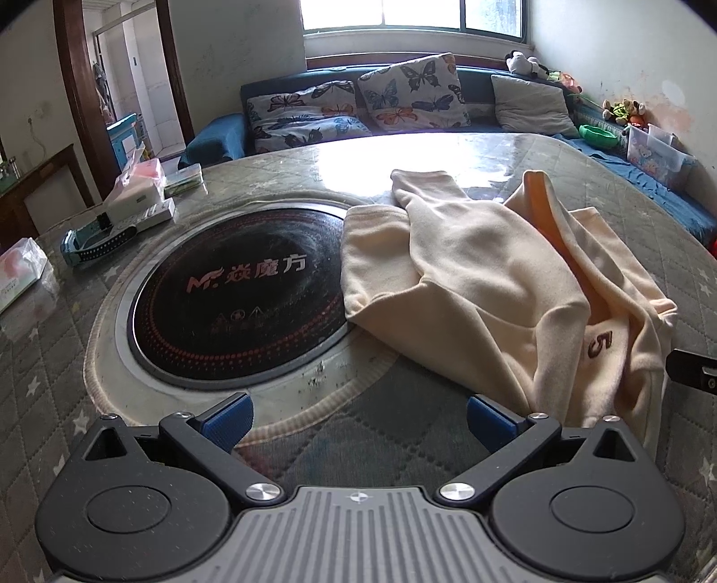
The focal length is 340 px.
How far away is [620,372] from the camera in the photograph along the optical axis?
0.396 feet

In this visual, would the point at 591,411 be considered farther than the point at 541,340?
No

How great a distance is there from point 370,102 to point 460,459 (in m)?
1.962

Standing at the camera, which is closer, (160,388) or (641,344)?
(641,344)

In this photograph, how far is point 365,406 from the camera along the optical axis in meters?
0.184

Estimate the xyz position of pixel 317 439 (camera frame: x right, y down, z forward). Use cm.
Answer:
(-2.3, 6.7, 17.1)

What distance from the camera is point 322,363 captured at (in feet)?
0.683

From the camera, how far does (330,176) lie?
409 mm

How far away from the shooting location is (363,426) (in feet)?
0.573

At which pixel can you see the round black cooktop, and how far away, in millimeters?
(232, 292), 266 millimeters

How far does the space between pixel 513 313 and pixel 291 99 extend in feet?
6.061

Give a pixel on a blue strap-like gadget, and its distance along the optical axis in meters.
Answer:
(96, 245), 0.322 meters

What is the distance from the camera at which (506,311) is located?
195mm

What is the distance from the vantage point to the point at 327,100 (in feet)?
5.122

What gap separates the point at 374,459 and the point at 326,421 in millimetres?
35

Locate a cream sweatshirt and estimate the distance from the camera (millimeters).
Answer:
(493, 278), 211 millimeters

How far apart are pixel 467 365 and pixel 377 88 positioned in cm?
192.8

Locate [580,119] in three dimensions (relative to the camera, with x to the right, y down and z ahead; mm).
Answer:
(1602, -1430, 1716)

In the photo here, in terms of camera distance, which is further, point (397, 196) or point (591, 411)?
point (397, 196)

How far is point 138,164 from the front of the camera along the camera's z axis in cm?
39.8
